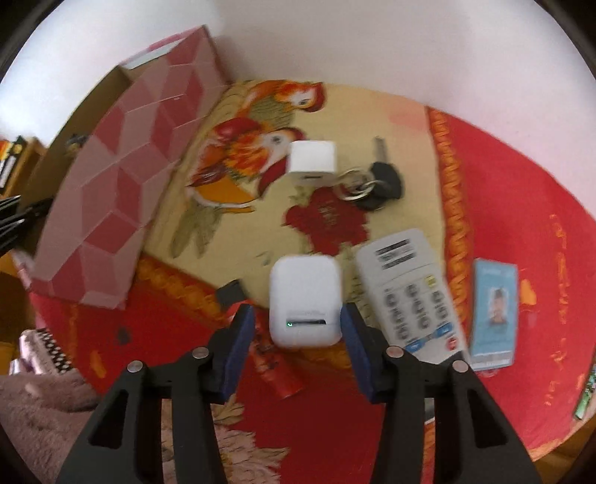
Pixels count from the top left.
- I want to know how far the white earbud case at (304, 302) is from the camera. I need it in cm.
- About 12 cm from the camera.
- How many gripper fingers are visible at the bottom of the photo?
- Two
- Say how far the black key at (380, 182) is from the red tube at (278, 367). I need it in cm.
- Looks like 15 cm.
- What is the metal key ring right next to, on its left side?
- The small white cube
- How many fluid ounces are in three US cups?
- Three US cups equal 24 US fluid ounces.
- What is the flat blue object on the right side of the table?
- It is a blue card with a small portrait photo on it.
